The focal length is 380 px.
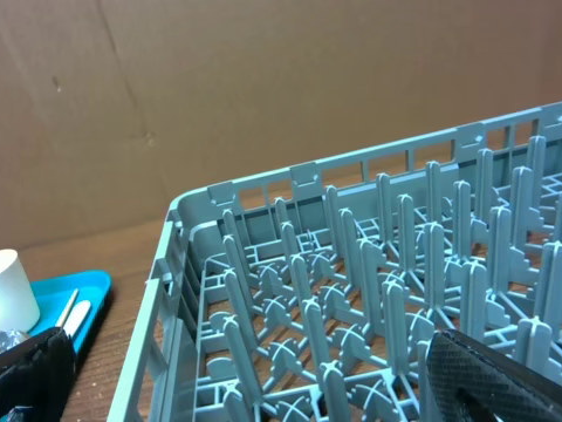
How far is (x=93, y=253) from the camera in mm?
563

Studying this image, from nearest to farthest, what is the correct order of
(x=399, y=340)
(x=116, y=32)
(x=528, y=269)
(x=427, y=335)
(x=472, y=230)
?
1. (x=399, y=340)
2. (x=427, y=335)
3. (x=528, y=269)
4. (x=472, y=230)
5. (x=116, y=32)

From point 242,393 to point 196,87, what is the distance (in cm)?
43.2

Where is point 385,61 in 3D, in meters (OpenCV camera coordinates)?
(0.151, -0.217, 0.563)

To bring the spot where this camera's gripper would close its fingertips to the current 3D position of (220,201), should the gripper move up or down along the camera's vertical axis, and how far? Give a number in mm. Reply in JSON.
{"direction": "up", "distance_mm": 46}

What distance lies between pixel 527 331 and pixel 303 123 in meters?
0.43

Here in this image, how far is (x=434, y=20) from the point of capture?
1.789 feet

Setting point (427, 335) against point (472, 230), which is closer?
point (427, 335)

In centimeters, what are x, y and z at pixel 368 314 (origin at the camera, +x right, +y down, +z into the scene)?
(7.0, 8.5, 31.6)

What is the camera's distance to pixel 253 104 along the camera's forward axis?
0.57m

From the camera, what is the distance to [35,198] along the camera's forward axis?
59.7 cm

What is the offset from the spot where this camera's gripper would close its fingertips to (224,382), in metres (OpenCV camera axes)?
(-0.036, 0.096, 0.192)

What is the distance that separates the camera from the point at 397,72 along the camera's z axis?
572mm

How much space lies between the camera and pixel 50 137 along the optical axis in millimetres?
556

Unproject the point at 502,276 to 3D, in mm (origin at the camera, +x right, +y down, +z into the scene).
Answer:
(179, 53, 322)

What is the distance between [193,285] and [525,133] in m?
0.40

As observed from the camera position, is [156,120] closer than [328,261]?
No

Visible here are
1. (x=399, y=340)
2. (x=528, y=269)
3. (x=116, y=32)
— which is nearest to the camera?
(x=399, y=340)

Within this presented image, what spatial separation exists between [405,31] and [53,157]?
561 millimetres

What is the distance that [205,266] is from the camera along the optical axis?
42.7 centimetres

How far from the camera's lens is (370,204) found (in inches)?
17.40

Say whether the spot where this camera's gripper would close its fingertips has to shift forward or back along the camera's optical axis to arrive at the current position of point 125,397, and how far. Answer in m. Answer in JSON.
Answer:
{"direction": "forward", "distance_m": 0.093}

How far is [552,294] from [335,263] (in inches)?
7.69

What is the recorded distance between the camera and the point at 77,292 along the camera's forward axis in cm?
45.2

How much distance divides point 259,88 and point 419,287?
0.36 metres

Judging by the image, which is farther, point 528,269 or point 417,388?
point 528,269

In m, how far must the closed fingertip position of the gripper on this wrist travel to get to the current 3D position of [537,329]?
0.20
